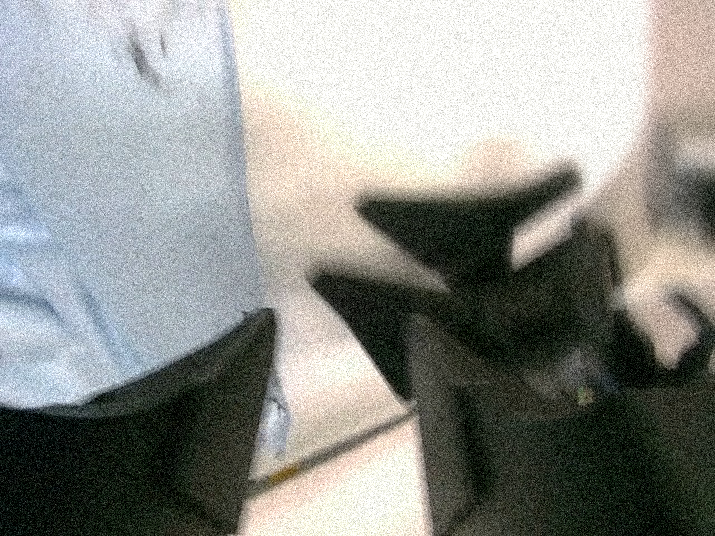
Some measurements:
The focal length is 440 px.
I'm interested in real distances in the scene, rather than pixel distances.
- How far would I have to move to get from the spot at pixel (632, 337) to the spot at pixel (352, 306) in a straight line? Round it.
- 5 inches
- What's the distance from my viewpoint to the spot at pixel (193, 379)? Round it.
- 3 inches
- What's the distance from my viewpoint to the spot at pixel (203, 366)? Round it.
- 4 inches
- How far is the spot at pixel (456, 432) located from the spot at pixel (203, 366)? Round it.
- 2 inches
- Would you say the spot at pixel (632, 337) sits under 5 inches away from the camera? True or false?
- false
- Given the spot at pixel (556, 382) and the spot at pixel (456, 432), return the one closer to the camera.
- the spot at pixel (456, 432)
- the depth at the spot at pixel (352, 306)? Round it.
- 8 inches
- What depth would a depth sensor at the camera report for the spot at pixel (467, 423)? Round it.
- 3 inches
